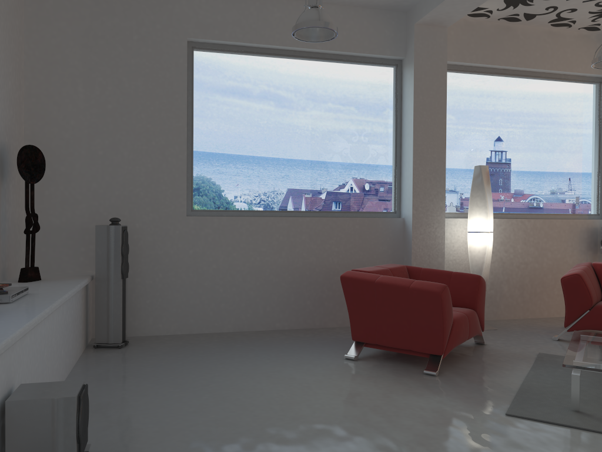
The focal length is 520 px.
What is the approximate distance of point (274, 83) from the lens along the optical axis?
562 centimetres

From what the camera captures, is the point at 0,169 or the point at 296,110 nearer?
the point at 0,169

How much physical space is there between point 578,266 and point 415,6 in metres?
3.28

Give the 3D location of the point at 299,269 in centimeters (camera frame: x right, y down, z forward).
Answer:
(-2, 47, 559)

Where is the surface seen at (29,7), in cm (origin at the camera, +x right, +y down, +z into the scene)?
(-255, -205, 491)

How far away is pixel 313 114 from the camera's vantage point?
5732mm

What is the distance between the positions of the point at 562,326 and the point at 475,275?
1.77 m

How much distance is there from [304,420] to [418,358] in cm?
169

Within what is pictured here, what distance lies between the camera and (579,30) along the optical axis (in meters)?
6.35

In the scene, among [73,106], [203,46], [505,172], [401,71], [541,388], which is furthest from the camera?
[505,172]

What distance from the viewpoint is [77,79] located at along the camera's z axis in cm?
502

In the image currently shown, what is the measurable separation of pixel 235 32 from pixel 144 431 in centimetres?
401

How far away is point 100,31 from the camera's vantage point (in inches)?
199

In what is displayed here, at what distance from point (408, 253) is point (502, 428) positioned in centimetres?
292

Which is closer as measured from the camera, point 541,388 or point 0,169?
point 541,388

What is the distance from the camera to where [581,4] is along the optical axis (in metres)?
5.58

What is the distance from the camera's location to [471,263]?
18.8ft

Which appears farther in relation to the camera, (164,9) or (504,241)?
(504,241)

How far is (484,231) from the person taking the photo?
18.4 feet

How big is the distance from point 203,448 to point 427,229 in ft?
12.3

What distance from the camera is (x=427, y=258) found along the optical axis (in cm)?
574

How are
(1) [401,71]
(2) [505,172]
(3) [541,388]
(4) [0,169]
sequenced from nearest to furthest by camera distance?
(3) [541,388], (4) [0,169], (1) [401,71], (2) [505,172]

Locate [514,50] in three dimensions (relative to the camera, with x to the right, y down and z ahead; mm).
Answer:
(2538, -2084, 6191)
